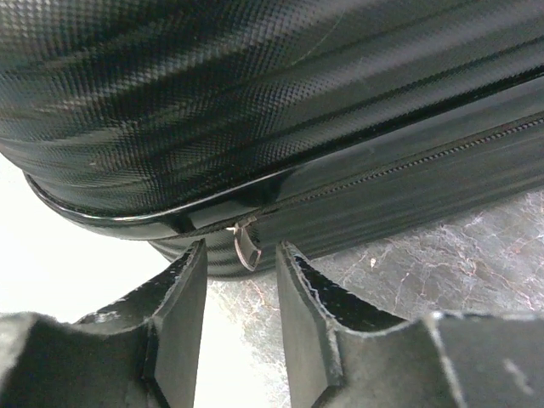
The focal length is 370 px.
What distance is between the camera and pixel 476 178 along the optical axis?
184 mm

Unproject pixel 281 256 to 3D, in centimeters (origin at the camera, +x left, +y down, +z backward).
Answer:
(-0.3, 1.7, -12.3)

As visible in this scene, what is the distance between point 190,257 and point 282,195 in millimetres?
39

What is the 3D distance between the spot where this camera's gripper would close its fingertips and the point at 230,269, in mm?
60

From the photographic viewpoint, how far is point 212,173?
4.45 inches

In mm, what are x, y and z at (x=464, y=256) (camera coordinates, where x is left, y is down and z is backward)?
(-113, 31, -225)

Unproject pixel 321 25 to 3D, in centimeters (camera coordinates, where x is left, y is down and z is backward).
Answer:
(-1.1, -3.9, -8.0)

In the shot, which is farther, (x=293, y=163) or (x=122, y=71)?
(x=293, y=163)

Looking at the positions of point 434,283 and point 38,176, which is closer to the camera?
point 38,176

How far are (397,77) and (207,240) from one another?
0.095 m

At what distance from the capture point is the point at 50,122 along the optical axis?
0.274 feet

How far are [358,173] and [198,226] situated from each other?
0.203ft

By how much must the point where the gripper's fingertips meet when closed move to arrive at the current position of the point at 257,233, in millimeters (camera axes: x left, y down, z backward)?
(-6, -4, -18)

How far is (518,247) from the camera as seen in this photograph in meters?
0.224

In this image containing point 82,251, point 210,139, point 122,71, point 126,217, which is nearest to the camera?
point 122,71

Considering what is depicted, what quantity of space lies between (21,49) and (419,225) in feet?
0.708

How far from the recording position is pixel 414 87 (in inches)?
4.15

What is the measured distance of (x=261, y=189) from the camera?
0.123 meters

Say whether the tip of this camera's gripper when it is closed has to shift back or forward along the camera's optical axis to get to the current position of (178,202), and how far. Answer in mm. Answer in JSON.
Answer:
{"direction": "back", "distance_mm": 30}

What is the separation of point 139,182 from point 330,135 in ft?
0.193

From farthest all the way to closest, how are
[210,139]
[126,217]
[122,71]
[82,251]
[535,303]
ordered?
[82,251]
[535,303]
[126,217]
[210,139]
[122,71]

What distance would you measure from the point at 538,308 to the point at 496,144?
0.108m

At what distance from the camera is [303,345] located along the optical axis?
0.073 metres

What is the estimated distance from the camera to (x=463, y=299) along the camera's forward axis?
0.212 meters

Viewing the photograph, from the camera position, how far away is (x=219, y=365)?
0.209m

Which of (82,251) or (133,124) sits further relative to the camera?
(82,251)

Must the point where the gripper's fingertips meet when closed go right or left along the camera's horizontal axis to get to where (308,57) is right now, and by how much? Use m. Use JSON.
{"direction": "right", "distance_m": 0.021}
